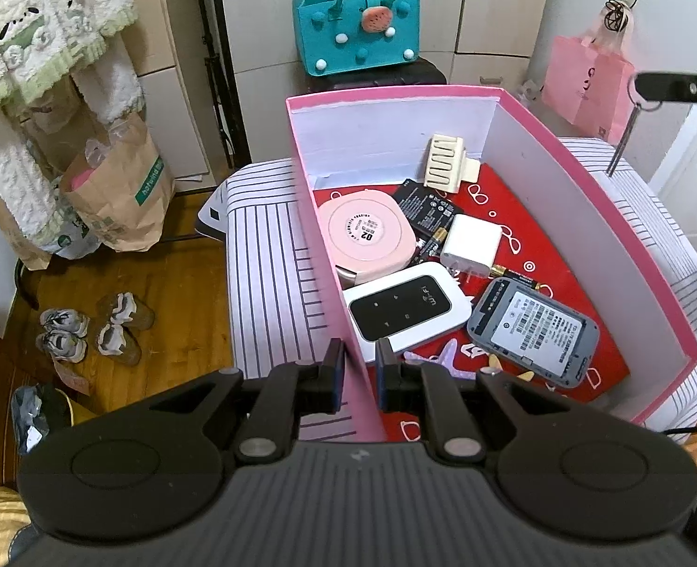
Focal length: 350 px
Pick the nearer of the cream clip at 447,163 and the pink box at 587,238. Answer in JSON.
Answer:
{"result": "pink box"}
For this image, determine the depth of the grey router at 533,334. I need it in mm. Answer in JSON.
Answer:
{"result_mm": 227}
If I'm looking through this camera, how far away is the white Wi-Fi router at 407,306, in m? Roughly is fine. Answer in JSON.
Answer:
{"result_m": 0.25}
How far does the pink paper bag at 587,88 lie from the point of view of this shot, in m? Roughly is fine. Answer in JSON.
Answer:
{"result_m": 0.72}
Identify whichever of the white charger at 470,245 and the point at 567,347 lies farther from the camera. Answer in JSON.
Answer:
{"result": "white charger at 470,245"}
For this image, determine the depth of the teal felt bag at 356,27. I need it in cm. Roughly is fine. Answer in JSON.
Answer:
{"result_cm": 65}
